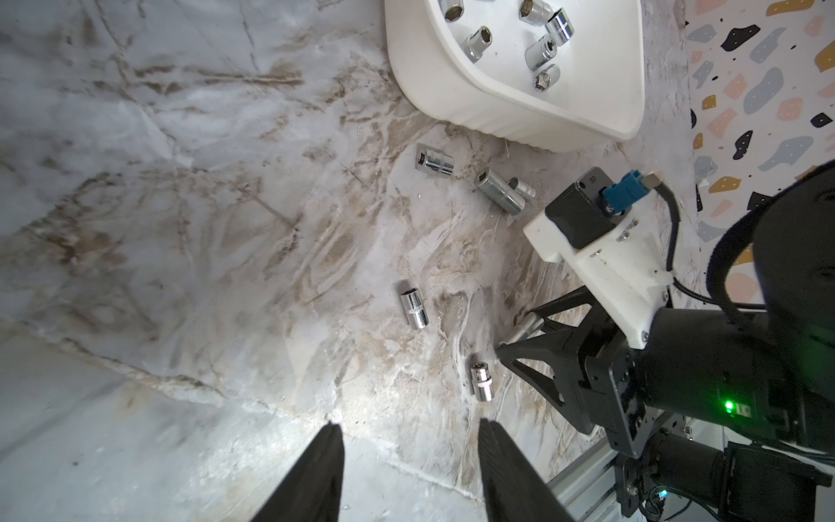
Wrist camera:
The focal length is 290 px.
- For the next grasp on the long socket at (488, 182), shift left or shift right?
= right
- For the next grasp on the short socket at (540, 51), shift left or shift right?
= right
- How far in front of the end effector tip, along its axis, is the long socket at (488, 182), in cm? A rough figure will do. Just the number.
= 18
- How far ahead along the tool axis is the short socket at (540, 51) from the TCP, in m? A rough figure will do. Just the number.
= 0.26
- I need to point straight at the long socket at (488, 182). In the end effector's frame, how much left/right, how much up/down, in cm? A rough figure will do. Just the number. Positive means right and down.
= (6, -4)
